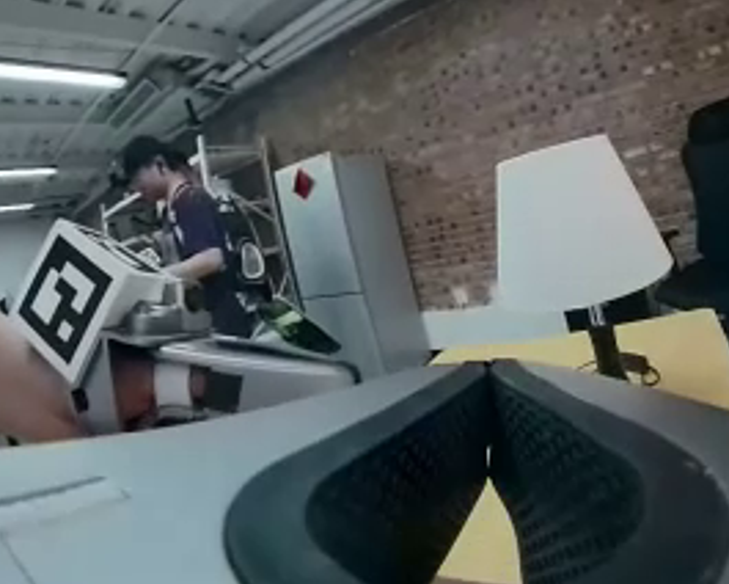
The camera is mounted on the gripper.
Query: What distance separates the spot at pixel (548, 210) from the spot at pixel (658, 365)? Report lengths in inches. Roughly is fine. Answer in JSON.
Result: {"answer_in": 15}
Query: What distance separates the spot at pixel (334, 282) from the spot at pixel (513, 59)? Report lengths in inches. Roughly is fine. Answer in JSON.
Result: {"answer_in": 68}
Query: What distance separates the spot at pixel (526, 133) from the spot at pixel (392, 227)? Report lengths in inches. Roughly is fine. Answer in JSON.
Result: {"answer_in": 44}
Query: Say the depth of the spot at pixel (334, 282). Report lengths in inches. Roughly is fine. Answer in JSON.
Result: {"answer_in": 103}
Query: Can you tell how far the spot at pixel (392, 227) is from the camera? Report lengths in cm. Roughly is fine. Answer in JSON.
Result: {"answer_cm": 282}
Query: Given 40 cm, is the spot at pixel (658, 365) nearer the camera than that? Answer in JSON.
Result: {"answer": false}
